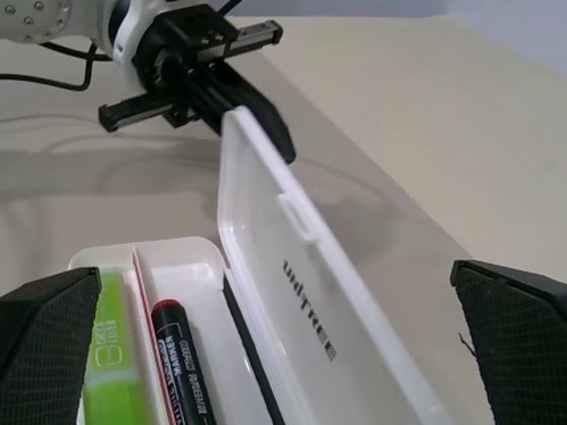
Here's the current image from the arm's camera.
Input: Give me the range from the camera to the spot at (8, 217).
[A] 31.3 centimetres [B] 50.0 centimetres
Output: [A] 31.3 centimetres
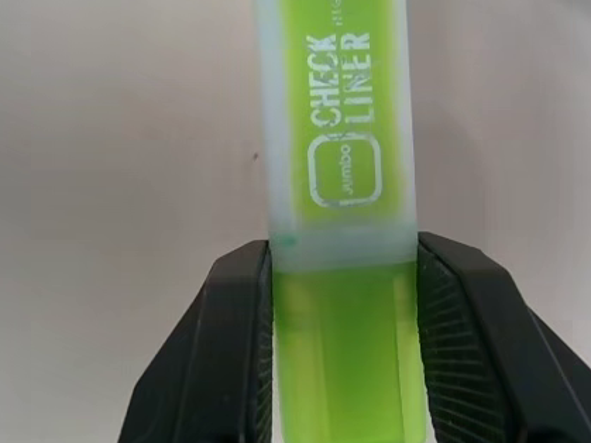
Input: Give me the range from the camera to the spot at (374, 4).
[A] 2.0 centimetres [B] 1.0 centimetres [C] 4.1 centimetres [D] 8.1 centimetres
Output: [D] 8.1 centimetres
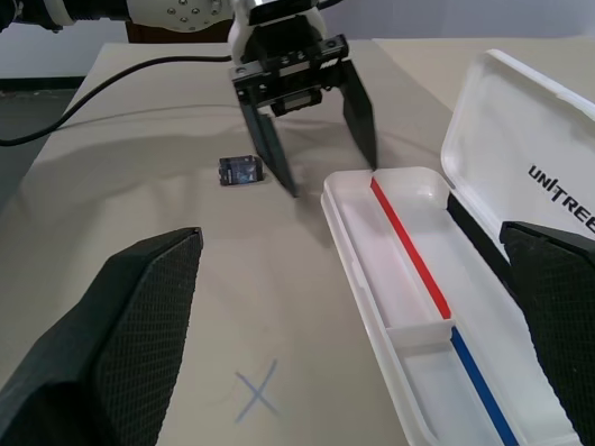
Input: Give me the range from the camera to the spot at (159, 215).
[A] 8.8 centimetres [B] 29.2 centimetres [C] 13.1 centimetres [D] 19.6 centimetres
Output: [B] 29.2 centimetres
